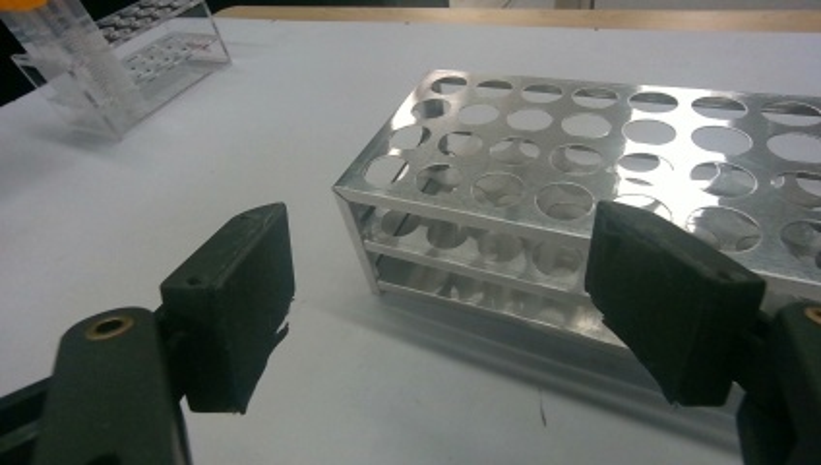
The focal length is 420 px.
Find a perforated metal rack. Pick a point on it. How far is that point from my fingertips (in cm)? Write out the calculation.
Where the fingertips would meet: pixel (443, 256), depth ≈ 11.2 cm
Perforated metal rack: pixel (477, 179), depth ≈ 15.8 cm
Forward = object depth − fingertip depth = 15.8 − 11.2 = 4.6 cm
Right of the fingertips ≈ 1.6 cm
Down from the fingertips ≈ -2.6 cm
Distance = √(forward² + right² + down²) = √(4.6² + 1.6² + (-2.6)²) = 5.5 cm
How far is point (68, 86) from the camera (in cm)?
35.8
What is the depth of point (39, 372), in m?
0.217
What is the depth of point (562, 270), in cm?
16.2
